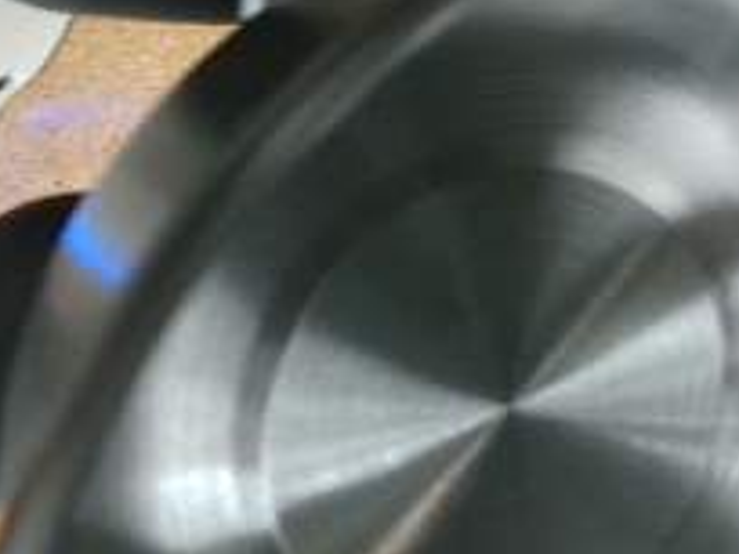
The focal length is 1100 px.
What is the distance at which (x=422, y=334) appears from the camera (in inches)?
5.29

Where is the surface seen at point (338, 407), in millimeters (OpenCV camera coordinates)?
(-4, 16, 133)

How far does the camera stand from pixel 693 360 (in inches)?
5.84

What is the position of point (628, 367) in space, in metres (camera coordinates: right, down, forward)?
(0.034, 0.012, 0.144)

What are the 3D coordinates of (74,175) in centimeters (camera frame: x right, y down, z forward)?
(-9.9, -3.4, 37.8)

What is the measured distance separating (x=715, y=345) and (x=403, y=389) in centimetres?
4.5

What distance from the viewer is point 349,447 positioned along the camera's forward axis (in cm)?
13.4

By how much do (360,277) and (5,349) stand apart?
0.040 m

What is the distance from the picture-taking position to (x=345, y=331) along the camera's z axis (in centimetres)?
13.2

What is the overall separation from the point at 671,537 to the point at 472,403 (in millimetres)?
37

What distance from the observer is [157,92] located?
348 mm

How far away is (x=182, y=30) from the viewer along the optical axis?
0.339 meters

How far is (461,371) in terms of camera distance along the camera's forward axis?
0.448 feet

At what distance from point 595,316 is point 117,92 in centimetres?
25.2

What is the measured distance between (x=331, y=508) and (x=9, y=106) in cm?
29.8

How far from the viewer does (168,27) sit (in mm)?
343

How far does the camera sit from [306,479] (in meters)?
0.133
